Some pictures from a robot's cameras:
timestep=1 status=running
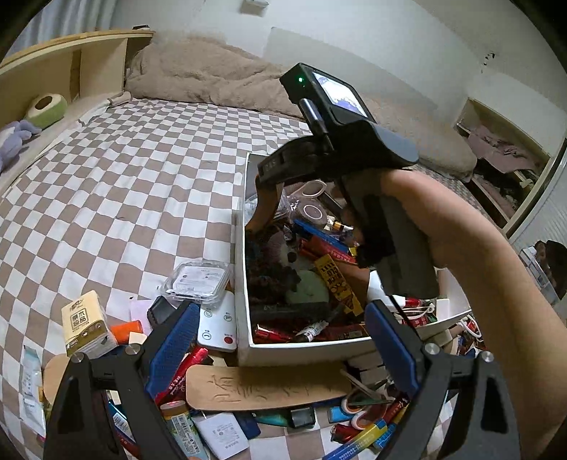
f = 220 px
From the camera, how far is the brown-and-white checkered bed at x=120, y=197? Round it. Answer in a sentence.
The range from the camera to the brown-and-white checkered bed at x=120, y=197 is 31 centimeters.
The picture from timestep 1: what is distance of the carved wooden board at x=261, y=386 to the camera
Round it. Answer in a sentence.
Along the camera's viewing axis, the carved wooden board at x=261, y=386 is 16 centimeters out.
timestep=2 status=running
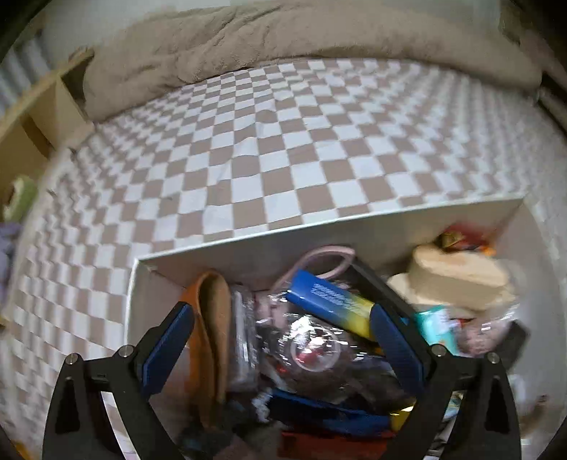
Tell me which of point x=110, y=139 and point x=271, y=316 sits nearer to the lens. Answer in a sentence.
Between point x=110, y=139 and point x=271, y=316, the lens is nearest to point x=271, y=316.
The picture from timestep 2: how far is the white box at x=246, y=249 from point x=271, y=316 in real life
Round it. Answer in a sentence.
The distance of point x=271, y=316 from the white box at x=246, y=249 is about 5 centimeters.
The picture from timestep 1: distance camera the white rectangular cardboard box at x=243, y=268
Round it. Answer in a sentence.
The distance between the lens and the white rectangular cardboard box at x=243, y=268 is 17 centimeters.
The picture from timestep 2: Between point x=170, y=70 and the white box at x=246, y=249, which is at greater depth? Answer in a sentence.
For point x=170, y=70 versus the white box at x=246, y=249, the deeper object is point x=170, y=70.
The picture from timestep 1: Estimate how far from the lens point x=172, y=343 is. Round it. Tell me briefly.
From the lens, point x=172, y=343 is about 7 centimeters away.
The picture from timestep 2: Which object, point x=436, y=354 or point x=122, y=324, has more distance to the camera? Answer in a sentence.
Depth comparison of point x=436, y=354 and point x=122, y=324: the farther is point x=122, y=324.
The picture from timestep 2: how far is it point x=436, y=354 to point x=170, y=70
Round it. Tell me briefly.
The distance from point x=436, y=354 to point x=170, y=70 is 75 centimeters.
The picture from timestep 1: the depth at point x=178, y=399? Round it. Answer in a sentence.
From where the picture was taken, point x=178, y=399 is about 13 centimeters away.
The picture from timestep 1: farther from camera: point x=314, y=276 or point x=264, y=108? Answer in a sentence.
Of point x=314, y=276 and point x=264, y=108, the one with the larger depth is point x=264, y=108.
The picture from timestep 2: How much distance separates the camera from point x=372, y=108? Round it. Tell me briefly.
The camera is separated from point x=372, y=108 by 34 centimeters.
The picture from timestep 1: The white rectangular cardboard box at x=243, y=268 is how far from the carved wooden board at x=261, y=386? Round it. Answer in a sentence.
The straight-line distance between the carved wooden board at x=261, y=386 and the white rectangular cardboard box at x=243, y=268 is 11 centimeters.
